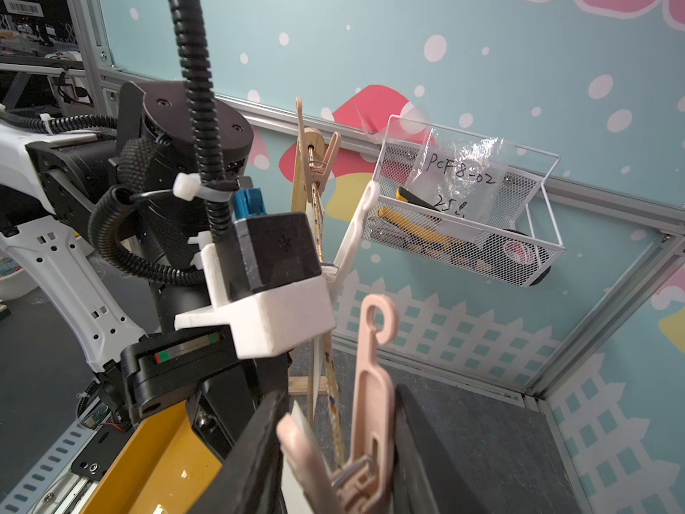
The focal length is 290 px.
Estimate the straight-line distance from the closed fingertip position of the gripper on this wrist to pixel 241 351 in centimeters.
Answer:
3.8

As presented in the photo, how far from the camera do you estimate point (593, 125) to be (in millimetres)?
430

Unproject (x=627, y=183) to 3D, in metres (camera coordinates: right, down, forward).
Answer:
(0.444, -0.108, 0.462)

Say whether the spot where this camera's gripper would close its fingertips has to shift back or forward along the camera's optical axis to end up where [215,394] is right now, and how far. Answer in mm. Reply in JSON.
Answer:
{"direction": "forward", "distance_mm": 41}

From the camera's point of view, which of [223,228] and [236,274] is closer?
[236,274]

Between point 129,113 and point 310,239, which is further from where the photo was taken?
point 129,113

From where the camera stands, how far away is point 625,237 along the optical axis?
0.504m

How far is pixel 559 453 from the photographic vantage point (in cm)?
58.0

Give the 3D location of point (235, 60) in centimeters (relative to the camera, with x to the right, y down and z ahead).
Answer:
(-17.9, -30.4, 46.2)

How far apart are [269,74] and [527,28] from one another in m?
0.377

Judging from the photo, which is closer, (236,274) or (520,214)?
(236,274)

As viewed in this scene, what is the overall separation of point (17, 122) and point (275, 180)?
0.372m

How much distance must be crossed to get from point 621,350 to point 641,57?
0.451m

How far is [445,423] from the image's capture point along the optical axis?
0.575 m

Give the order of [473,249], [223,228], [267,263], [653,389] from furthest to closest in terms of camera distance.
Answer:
[653,389], [473,249], [223,228], [267,263]

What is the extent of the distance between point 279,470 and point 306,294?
5.0 cm

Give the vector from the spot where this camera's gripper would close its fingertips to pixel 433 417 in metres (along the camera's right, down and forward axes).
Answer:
(0.180, 0.246, 0.483)

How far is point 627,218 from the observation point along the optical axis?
46.7cm

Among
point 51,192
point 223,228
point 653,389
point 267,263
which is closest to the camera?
point 267,263

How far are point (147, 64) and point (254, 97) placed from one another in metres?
0.202

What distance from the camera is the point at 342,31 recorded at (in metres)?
0.419

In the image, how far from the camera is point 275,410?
0.084 meters

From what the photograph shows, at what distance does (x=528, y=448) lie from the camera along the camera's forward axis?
0.576m

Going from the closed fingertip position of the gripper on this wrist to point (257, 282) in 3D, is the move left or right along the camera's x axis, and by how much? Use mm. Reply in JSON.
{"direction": "left", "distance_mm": 25}

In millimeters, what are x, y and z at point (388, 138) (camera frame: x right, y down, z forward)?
(70, -173, 448)

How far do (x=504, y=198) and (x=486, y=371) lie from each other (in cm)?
44.3

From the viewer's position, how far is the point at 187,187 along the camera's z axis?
10.1 cm
